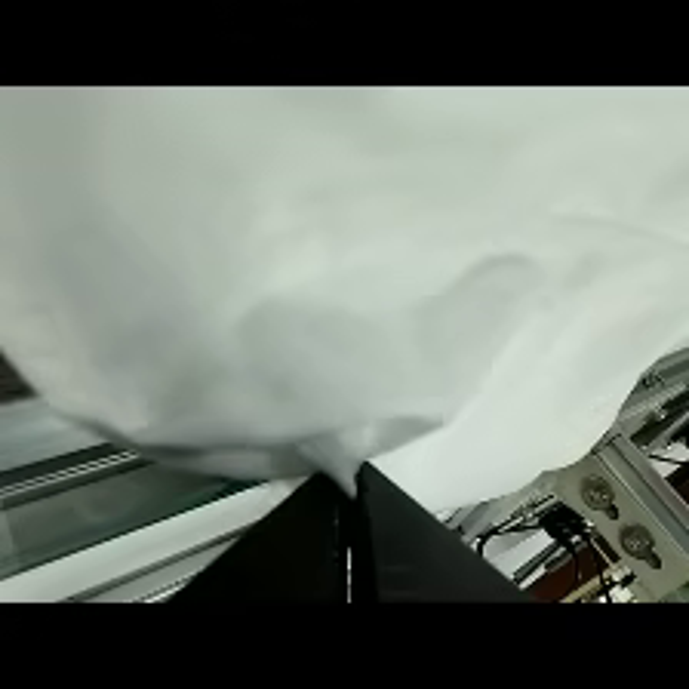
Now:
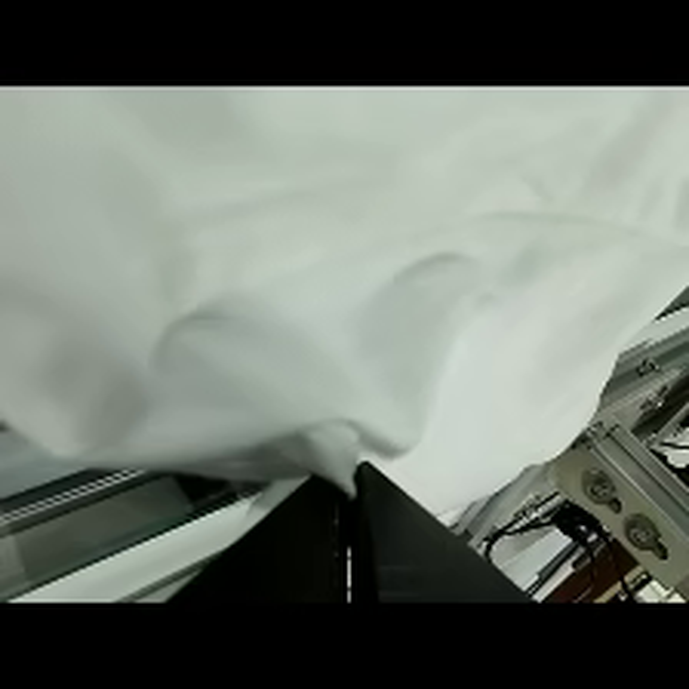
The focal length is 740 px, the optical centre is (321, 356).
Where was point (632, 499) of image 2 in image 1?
[630, 508]
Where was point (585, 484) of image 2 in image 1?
[584, 489]
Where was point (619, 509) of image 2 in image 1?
[616, 516]
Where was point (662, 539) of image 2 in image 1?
[656, 549]
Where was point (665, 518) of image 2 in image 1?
[662, 529]
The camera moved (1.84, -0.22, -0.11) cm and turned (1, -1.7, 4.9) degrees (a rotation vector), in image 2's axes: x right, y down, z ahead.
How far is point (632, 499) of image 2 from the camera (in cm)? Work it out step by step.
Match in image 1: (630, 508)
Lens distortion: small
With the camera's turn undone = (630, 508) rotated by (-1, 1.7, -4.9) degrees = (670, 495)
Shift in x = 670 - 632 = 38 px
Pixels from centre = 670 - 321 = 349 px
Depth = (focal length × move right - pixels from centre × move ahead) / shift = (740 × 1.84 - 349 × (-0.11)) / 38 = (1361.6 - (-38.39)) / 38 = 1399.99 / 38 = 36.8 cm
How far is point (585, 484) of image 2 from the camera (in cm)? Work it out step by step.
Match in image 1: (584, 489)
Lens distortion: small
With the camera's turn undone = (584, 489) rotated by (-1, 1.7, -4.9) degrees = (621, 480)
Shift in x = 621 - 585 = 36 px
Pixels from centre = 621 - 321 = 300 px
Depth = (focal length × move right - pixels from centre × move ahead) / shift = (740 × 1.84 - 300 × (-0.11)) / 36 = (1361.6 - (-33)) / 36 = 1394.6 / 36 = 38.7 cm
